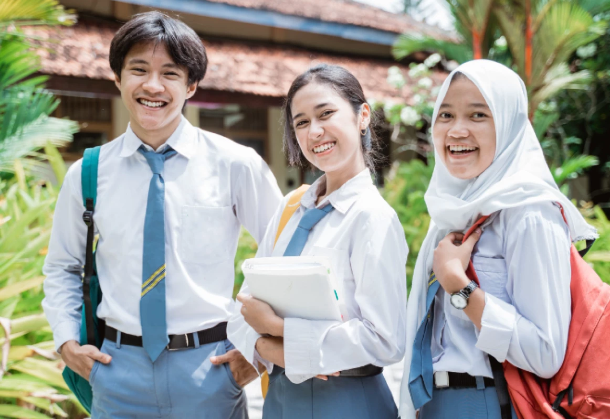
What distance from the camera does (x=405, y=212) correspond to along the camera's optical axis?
22.6 feet

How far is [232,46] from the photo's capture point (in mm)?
8664

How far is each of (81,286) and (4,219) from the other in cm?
205

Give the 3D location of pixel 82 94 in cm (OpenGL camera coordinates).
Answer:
(-265, 137, -686)

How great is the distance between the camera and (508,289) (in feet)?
4.94

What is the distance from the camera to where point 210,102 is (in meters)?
7.41

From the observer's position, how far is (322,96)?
1793 mm

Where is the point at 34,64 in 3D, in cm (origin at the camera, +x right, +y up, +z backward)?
(-264, 142, -563)

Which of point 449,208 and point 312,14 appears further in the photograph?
point 312,14

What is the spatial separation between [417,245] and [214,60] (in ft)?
12.7

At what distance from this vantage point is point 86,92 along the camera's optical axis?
21.9 ft

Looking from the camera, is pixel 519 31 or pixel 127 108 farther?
pixel 519 31

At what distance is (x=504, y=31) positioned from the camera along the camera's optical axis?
6.50 metres

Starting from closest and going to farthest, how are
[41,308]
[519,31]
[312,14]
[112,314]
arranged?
1. [112,314]
2. [41,308]
3. [519,31]
4. [312,14]

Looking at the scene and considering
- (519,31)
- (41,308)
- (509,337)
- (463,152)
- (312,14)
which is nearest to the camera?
(509,337)

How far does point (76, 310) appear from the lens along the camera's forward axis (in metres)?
2.16

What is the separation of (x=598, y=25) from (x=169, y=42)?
6.16 m

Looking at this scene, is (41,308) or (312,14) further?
(312,14)

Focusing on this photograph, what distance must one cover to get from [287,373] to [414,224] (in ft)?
17.7

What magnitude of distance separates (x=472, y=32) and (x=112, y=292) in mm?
5672

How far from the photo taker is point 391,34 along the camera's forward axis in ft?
32.3

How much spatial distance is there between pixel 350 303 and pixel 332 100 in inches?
24.8

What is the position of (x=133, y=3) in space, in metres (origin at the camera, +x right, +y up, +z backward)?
(-2.31, 2.78, -7.77)
